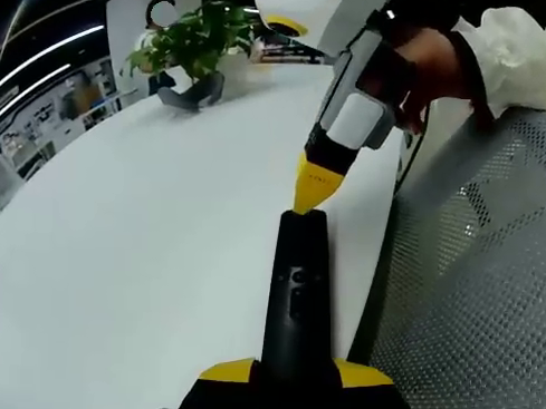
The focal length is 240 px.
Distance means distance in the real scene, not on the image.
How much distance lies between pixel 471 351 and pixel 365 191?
0.184 m

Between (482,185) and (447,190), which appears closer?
(482,185)

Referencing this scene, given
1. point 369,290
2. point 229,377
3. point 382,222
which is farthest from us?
point 382,222

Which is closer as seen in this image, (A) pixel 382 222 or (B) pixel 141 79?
(A) pixel 382 222

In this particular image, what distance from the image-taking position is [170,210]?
23.4cm

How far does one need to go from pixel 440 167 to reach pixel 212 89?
0.545m

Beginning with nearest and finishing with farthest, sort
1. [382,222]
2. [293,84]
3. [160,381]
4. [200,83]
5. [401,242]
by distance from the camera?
[160,381] → [401,242] → [382,222] → [200,83] → [293,84]

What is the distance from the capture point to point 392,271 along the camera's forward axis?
0.528 ft

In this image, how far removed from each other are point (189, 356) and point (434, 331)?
5.99 inches

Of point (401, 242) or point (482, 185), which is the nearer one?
point (482, 185)

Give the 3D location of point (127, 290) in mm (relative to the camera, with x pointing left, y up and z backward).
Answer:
(123, -65, -160)

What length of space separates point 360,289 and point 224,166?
8.45 inches

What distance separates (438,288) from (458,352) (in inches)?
1.88

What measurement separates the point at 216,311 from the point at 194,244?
67 mm

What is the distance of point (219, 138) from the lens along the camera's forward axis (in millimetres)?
365

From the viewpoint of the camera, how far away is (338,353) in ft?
0.355

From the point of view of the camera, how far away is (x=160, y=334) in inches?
5.14

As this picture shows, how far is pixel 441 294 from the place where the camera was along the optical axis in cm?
11.0

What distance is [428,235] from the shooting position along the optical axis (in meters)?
0.149

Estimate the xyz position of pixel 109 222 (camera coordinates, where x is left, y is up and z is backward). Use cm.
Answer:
(19.5, -1.2, -23.3)

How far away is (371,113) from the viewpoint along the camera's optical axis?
11.1 centimetres

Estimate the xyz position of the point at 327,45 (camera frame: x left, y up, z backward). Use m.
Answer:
(-0.037, 0.125, -0.148)

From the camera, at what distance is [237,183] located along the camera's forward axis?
257 millimetres
